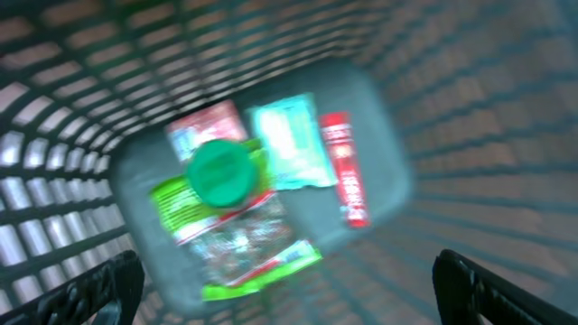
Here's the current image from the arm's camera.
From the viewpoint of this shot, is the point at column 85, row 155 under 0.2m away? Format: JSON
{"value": false}
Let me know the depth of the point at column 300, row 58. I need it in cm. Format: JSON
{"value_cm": 35.9}
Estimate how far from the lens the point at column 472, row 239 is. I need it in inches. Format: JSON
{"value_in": 11.7}
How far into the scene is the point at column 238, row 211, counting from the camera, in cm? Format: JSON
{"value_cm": 35.6}
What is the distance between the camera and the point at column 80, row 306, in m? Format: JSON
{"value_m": 0.068}
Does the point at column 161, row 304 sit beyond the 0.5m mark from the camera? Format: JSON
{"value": false}
